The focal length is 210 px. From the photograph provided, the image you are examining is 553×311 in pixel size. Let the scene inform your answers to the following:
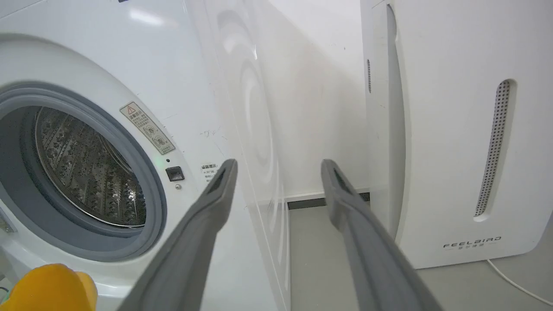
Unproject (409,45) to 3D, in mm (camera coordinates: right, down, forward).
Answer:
(229, -186, 352)

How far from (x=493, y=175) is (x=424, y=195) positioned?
0.156 metres

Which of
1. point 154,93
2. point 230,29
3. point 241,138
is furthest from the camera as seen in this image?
point 230,29

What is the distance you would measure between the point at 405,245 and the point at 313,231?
1.071 ft

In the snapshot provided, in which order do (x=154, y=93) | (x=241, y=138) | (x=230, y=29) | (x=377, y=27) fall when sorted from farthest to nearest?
(x=377, y=27)
(x=230, y=29)
(x=241, y=138)
(x=154, y=93)

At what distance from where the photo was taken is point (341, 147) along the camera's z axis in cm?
80.1

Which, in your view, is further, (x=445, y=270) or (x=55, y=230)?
(x=445, y=270)

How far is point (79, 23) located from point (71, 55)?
1.90 inches

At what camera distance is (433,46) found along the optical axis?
347 millimetres

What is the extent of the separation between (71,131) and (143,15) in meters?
0.591

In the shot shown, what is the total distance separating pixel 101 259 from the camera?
1.355 ft

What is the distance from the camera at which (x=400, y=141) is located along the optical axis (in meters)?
0.456

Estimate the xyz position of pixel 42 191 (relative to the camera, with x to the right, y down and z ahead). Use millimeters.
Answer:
(-493, 79, 430)

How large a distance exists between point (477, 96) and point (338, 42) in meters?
0.419

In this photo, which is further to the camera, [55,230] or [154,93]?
[55,230]

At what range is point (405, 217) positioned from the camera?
496mm

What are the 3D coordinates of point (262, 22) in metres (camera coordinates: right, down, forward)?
(-0.039, -0.413, 0.654)

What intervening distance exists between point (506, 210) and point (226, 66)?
0.686 meters

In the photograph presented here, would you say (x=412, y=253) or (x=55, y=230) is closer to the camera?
(x=55, y=230)

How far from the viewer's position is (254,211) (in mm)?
344

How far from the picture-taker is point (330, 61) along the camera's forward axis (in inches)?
27.11

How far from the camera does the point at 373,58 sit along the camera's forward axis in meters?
0.466

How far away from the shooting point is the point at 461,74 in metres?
0.359
